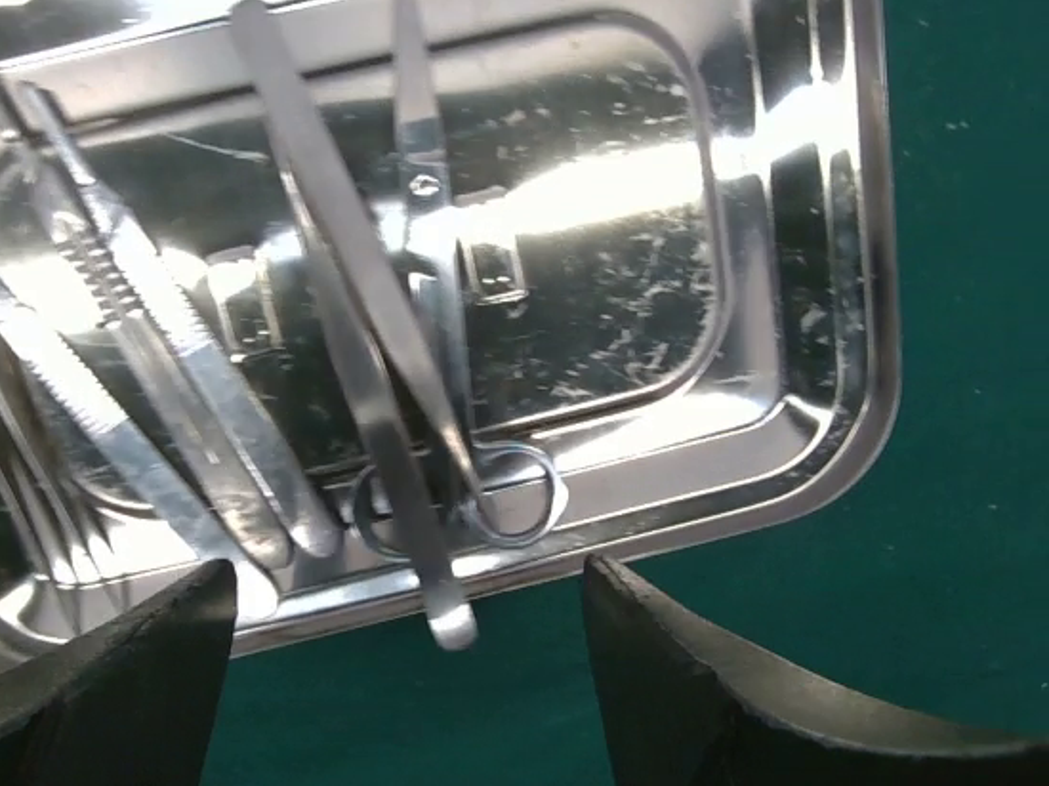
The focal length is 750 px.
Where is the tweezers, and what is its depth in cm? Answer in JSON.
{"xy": [42, 351], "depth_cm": 17.3}
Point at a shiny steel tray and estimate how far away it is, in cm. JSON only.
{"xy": [670, 153], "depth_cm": 17.6}
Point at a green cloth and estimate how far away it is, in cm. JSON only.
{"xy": [386, 764], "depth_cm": 20.8}
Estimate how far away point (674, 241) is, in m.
0.181
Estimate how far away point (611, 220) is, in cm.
17.8
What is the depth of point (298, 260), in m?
0.174
